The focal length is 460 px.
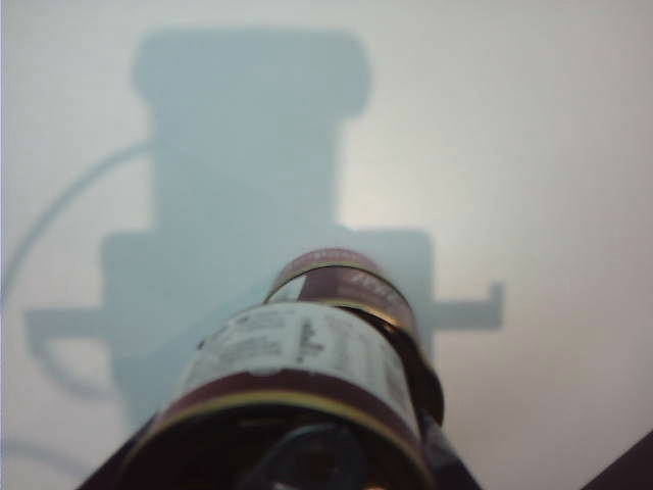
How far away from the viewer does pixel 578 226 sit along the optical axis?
0.601 ft

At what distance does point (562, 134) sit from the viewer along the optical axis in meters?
0.18

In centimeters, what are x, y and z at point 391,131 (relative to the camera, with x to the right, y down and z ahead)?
(2.1, -4.3, 17.5)

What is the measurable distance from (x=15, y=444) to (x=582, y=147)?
0.834ft

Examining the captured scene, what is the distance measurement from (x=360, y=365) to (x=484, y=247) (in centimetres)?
11.6

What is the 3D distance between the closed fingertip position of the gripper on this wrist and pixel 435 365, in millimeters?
108

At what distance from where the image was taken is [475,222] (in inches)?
7.13

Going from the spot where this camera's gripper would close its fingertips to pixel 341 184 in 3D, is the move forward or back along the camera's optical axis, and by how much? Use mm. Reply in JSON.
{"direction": "forward", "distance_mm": 82}

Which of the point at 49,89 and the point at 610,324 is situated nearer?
the point at 49,89

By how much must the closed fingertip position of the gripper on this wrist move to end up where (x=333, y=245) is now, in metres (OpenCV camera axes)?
(0.008, -0.038, 0.085)

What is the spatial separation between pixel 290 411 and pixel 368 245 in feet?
0.38

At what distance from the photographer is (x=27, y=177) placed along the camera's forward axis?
0.17 metres

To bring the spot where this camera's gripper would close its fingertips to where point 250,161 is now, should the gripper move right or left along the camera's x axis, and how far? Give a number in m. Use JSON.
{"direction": "left", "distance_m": 0.023}

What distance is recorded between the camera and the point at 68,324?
0.593 feet

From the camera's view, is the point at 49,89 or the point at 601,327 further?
the point at 601,327

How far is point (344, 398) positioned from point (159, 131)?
13.6 cm

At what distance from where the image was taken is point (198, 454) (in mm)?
71

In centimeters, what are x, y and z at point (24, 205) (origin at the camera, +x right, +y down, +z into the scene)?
(-11.5, -1.5, 17.3)

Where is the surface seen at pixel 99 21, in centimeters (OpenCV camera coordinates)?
(-8.4, -8.0, 16.5)

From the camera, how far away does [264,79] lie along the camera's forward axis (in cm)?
17.0

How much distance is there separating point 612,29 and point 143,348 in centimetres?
21.7

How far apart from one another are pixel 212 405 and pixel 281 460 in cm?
1.3

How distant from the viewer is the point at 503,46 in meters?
0.17

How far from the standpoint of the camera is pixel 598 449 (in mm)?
198
